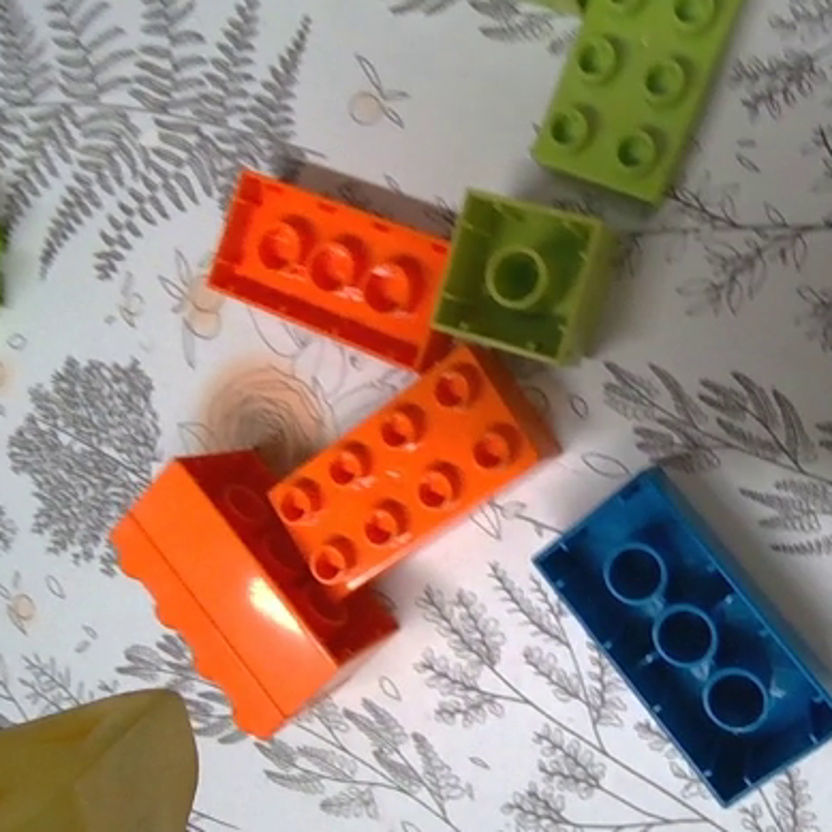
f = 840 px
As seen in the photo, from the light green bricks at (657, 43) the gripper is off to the left.
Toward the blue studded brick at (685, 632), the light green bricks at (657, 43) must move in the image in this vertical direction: down.
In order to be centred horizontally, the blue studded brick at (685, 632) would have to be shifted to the left.
